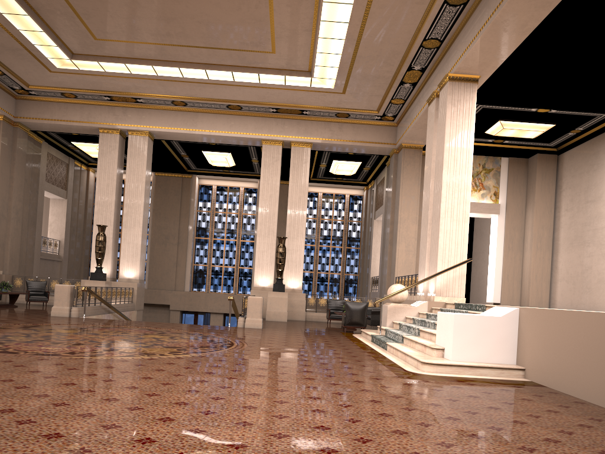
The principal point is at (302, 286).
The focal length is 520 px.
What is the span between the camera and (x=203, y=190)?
25.9 m

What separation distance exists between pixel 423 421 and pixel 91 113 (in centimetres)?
1787

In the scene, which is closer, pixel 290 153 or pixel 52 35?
pixel 52 35

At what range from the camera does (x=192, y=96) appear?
57.3 feet

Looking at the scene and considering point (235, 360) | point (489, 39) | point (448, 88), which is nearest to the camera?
point (235, 360)

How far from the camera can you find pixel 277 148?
61.1 feet

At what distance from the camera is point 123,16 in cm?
1273

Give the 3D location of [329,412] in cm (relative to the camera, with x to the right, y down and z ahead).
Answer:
(23, 104, 430)

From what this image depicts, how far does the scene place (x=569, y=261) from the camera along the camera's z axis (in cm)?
1717

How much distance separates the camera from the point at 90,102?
18264mm

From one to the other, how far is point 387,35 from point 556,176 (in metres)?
9.23

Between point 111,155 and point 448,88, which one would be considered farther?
point 111,155

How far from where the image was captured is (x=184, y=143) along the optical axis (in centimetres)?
2029

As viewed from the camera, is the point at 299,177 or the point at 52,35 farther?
the point at 299,177

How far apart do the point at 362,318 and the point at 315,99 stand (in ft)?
25.5

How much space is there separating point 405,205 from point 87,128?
11573 millimetres

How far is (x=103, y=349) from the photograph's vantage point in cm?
742

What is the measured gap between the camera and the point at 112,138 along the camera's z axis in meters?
18.5

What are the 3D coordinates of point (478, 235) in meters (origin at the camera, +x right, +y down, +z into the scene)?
(8.66, -2.52, 25.63)

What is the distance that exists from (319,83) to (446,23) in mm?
4855

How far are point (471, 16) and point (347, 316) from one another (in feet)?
24.5

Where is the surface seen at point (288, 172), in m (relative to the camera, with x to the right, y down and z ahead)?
(-0.65, -5.15, 23.54)

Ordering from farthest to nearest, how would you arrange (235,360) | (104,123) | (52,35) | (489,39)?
(104,123)
(52,35)
(489,39)
(235,360)
